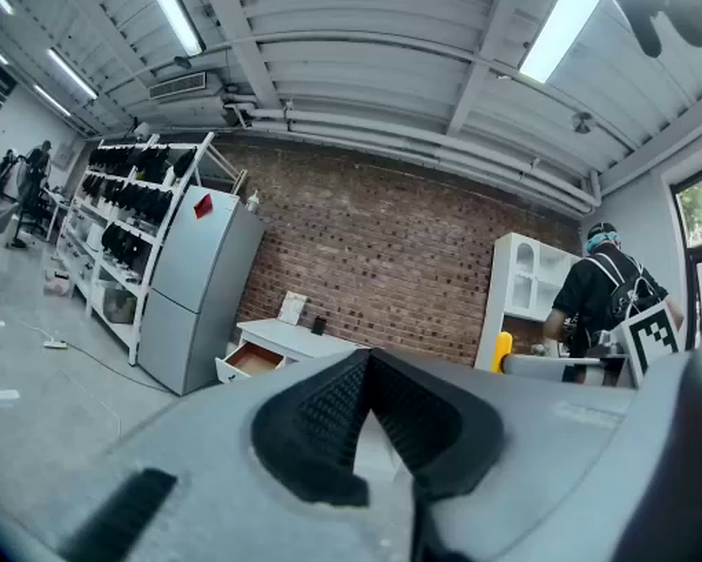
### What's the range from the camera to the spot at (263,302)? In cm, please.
Estimated at 180.1 centimetres.

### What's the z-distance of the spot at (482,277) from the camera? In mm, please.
It's 1693 millimetres away.

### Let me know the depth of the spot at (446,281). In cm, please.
The depth is 171.3 centimetres.

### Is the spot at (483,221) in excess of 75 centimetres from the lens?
Yep.

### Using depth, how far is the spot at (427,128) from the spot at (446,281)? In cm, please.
Just about 155.9 centimetres.

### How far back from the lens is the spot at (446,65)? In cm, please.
The camera is 96.7 centimetres from the spot at (446,65).

